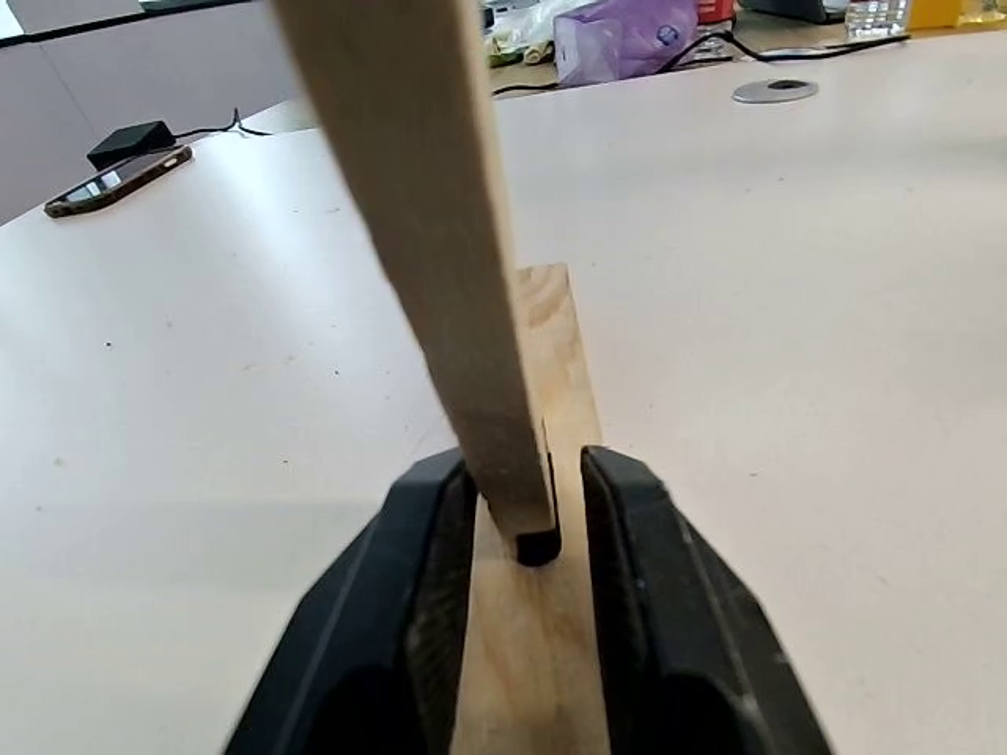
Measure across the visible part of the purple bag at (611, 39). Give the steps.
Real size ≈ 15.9 cm
Endpoints: (555, 47), (694, 29)
Size in pixels = √((694 − 555)² + (47 − 29)²) = 140 px
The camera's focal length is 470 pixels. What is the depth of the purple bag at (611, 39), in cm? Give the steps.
Depth = focal length × real size / size in pixels = 470 × 15.9 / 140 = 53.4 cm
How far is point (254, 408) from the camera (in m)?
0.175
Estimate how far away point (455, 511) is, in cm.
8.0
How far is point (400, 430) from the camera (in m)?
0.154
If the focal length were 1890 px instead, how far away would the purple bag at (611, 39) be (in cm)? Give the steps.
Depth = focal length × real size / size in pixels = 1890 × 15.9 / 140 = 214.7 cm
